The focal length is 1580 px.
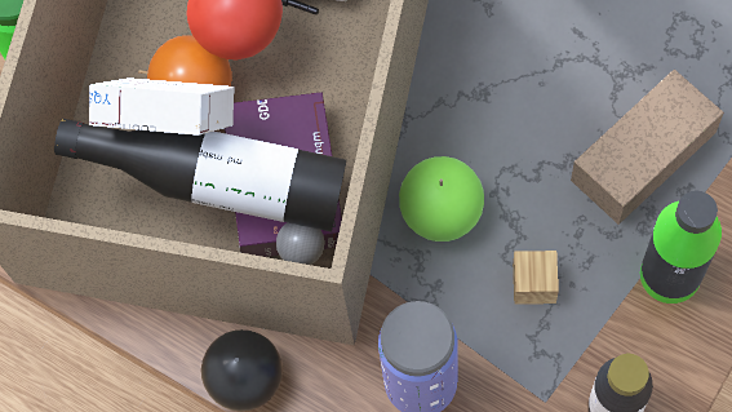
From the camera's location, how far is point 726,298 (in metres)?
1.333

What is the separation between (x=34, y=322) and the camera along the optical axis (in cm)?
215.9

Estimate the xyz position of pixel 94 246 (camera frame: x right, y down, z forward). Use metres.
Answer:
(-0.208, 0.031, 1.214)

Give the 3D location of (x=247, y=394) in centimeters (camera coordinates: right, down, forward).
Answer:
(-9.5, 15.1, 127.0)

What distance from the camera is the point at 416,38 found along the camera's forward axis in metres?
1.399

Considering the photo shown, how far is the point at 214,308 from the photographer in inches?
51.68

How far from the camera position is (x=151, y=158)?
1.258m

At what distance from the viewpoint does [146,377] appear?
83.61 inches

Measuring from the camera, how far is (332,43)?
1432 mm

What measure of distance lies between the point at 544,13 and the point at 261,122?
28.1 cm

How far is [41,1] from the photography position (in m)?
1.287

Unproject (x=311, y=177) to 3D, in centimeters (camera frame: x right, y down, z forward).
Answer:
(-4.3, -2.3, 125.6)

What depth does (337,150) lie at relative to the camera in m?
1.395
